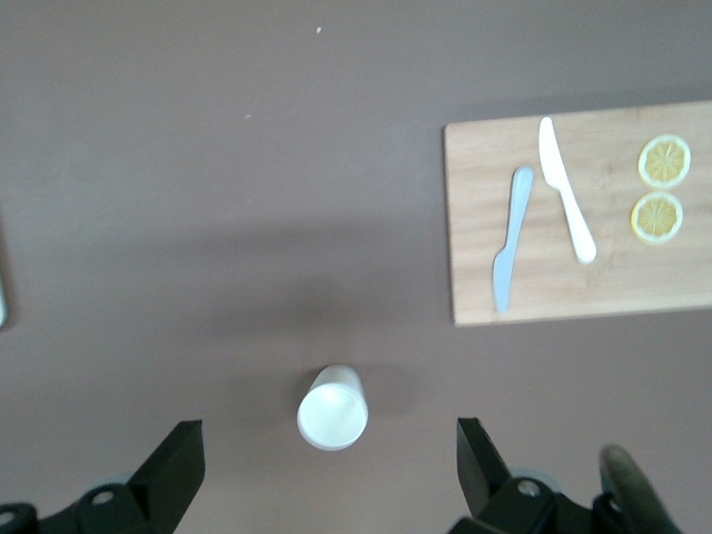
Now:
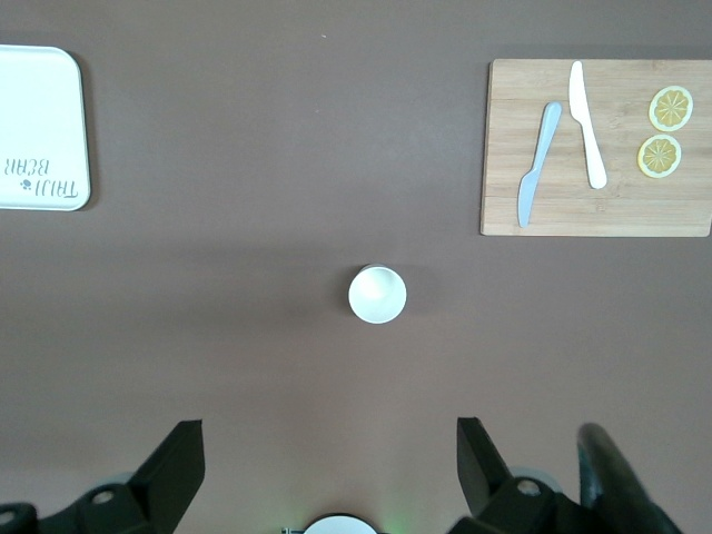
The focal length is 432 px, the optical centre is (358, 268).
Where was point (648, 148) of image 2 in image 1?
[642, 209]
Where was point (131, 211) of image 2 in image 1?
[55, 328]
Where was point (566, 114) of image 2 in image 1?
[540, 178]
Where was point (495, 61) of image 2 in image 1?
[449, 126]
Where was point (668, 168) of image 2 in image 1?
[668, 230]
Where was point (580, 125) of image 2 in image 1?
[557, 190]
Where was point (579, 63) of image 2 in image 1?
[548, 120]
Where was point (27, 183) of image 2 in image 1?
out of view
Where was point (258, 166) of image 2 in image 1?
[190, 267]
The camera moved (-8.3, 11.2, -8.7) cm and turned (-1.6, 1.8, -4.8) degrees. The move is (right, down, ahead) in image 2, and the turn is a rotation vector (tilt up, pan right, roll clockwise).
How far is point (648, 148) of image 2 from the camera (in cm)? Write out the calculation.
Match in image 1: (642, 209)
Lens distortion: small
Without the rotation = (642, 209) rotated by (1.6, -1.8, 4.8) degrees = (628, 221)
Shift in y = 221 - 148 = 73 px
Pixels from centre = 221 - 268 = -47 px
Depth = (focal length * move down - pixels from centre * move ahead) / shift = (432 * 11.2 - (-47) * (-8.7)) / 73 = (4838.4 - 408.9) / 73 = 4429.5 / 73 = 60.7 cm
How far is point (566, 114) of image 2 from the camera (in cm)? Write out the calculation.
Match in image 1: (540, 178)
Lens distortion: small
Without the rotation = (540, 178) rotated by (1.6, -1.8, 4.8) degrees = (533, 182)
Shift in y = 182 - 114 = 68 px
Pixels from centre = 182 - 268 = -86 px
Depth = (focal length * move down - pixels from centre * move ahead) / shift = (432 * 11.2 - (-86) * (-8.7)) / 68 = (4838.4 - 748.2) / 68 = 4090.2 / 68 = 60.1 cm
